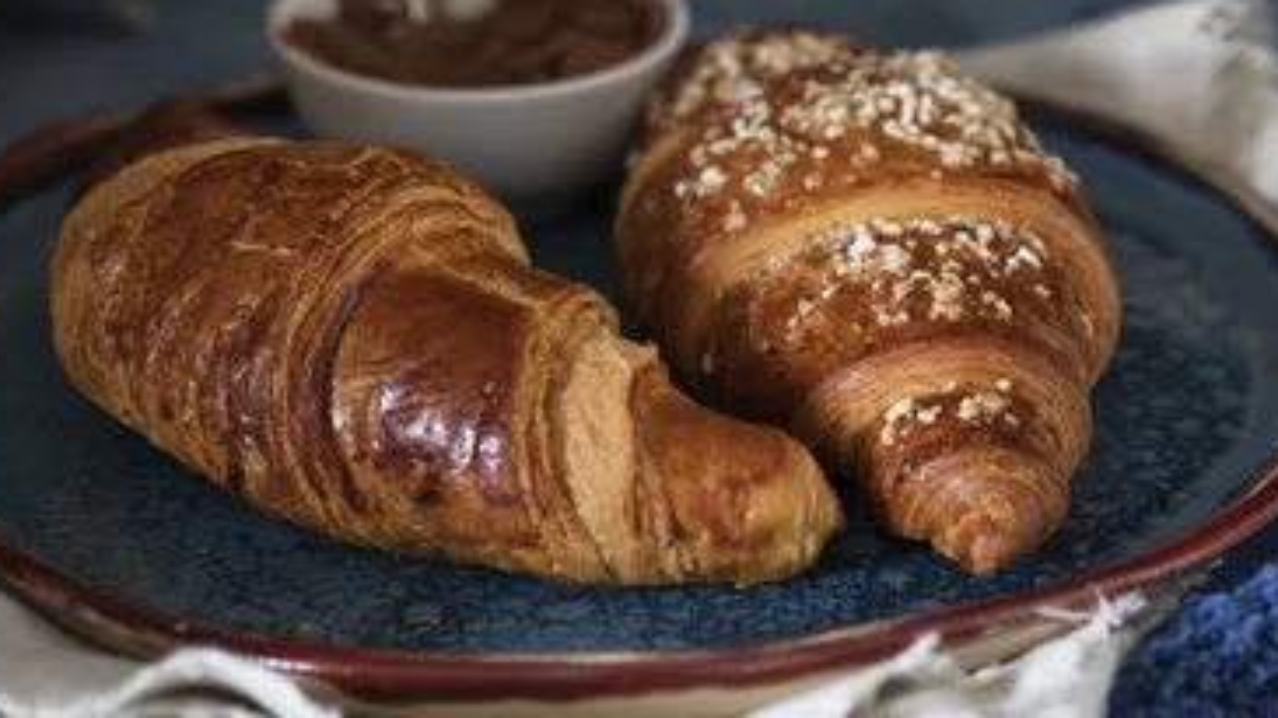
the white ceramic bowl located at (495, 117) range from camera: 771 mm
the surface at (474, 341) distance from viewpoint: 664 mm
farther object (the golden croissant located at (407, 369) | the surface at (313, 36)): The surface at (313, 36)
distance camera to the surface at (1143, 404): 729 mm
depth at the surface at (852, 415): 684 mm
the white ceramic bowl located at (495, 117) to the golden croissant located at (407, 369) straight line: 116 mm
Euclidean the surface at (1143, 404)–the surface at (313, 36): 176 mm
